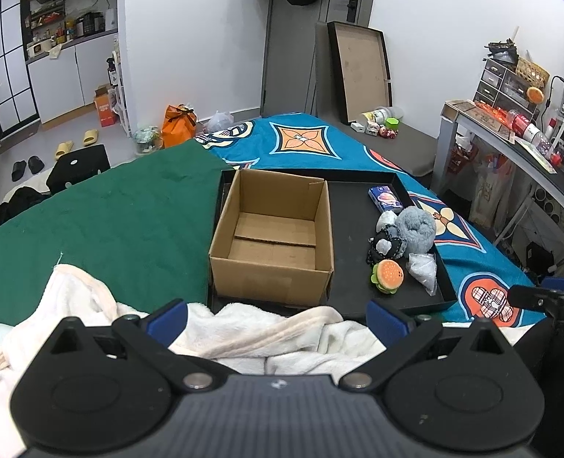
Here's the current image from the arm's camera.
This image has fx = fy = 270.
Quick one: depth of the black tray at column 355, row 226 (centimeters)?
Approximately 48.9 cm.
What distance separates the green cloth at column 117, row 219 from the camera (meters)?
Approximately 0.457 m.
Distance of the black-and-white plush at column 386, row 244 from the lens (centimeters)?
Roughly 42.2 cm.
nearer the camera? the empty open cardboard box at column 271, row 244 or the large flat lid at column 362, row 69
The empty open cardboard box, it seems.
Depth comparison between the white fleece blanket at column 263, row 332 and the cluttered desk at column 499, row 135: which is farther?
The cluttered desk is further.
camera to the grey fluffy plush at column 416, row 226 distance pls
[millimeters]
Approximately 423 mm.
